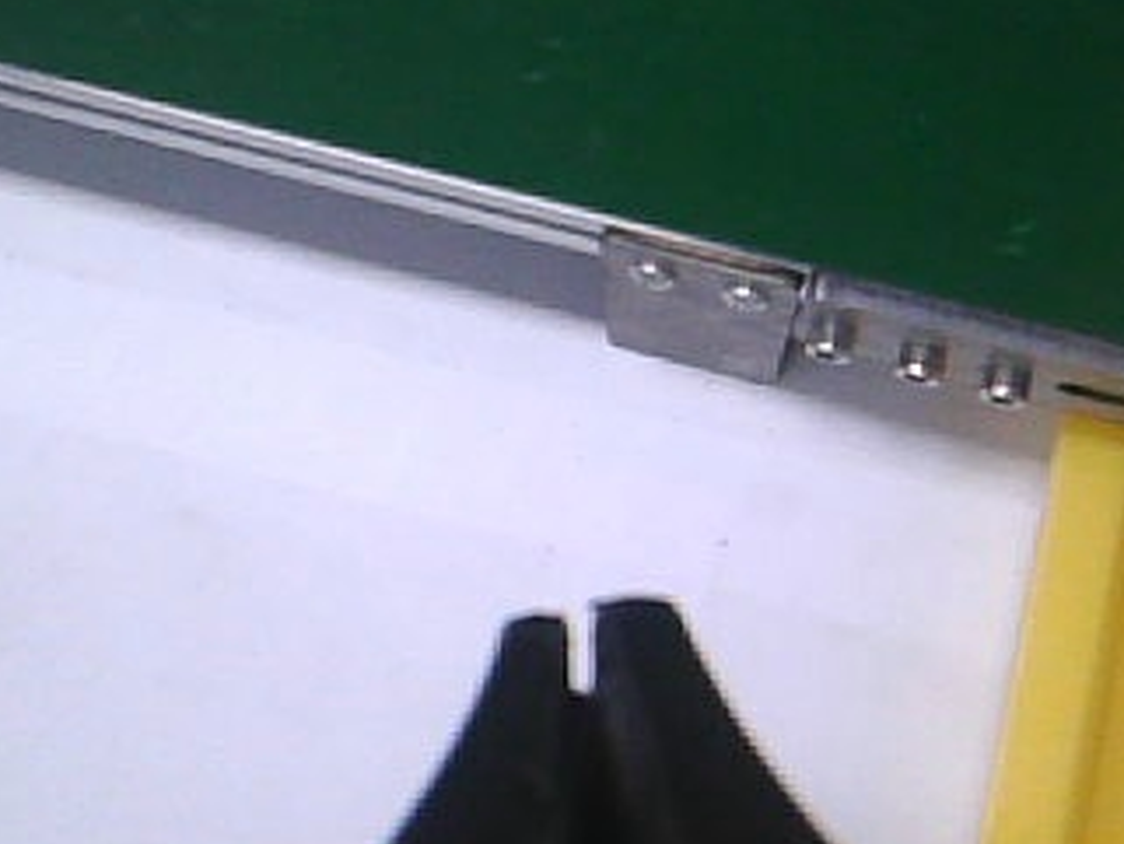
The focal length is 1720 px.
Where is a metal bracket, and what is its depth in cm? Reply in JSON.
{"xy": [702, 306], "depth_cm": 29.3}
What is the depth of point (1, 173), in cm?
35.7
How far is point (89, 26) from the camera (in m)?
0.290
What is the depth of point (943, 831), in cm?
31.1
